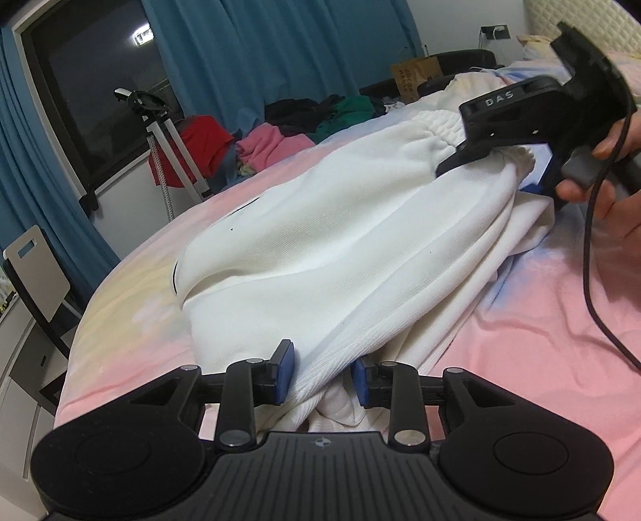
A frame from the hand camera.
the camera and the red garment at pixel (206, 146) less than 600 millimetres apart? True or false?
false
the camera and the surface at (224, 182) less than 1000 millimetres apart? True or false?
false
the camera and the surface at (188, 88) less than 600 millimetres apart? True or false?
false
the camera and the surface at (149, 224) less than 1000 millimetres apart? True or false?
false
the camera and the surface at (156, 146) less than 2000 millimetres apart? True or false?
true
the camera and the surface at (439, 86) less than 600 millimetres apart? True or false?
false
